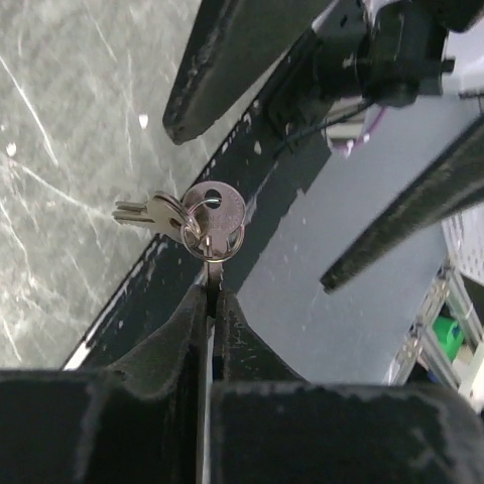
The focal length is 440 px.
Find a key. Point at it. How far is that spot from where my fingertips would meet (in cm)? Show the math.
Where the fingertips would meet: at (215, 296), depth ≈ 14.9 cm
Key: at (158, 216), depth ≈ 13.0 cm
Forward = object depth - fingertip depth = 13.0 - 14.9 = -1.9 cm
Right of the fingertips ≈ -1.6 cm
Down from the fingertips ≈ -2.6 cm
Straight-line distance = √(forward² + right² + down²) = √((-1.9)² + (-1.6)² + (-2.6)²) = 3.6 cm
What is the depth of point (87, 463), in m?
0.031
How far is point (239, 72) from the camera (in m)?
0.113
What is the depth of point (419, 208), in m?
0.087
